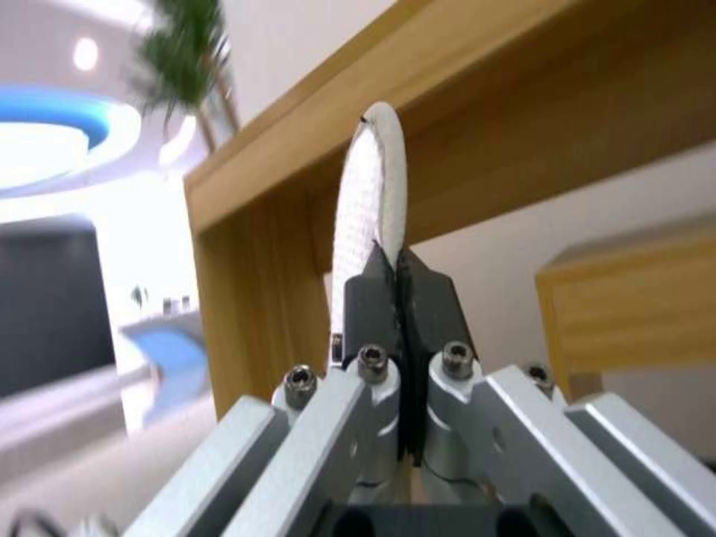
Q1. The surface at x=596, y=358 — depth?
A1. Looks like 364 mm.

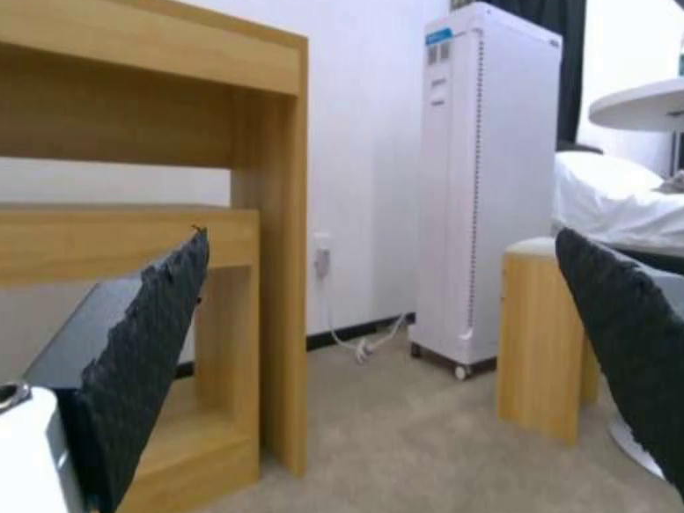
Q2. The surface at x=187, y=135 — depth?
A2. Looks like 1078 mm.

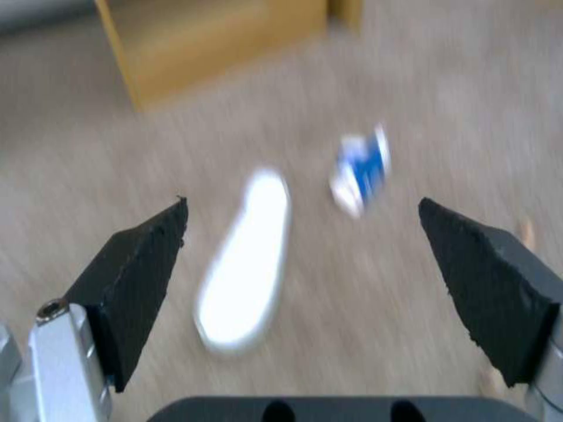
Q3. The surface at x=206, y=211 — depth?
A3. Looks like 513 mm.

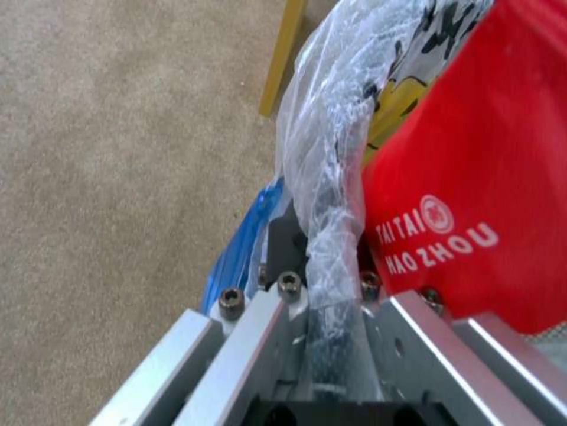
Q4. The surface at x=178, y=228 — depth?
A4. Looks like 467 mm.

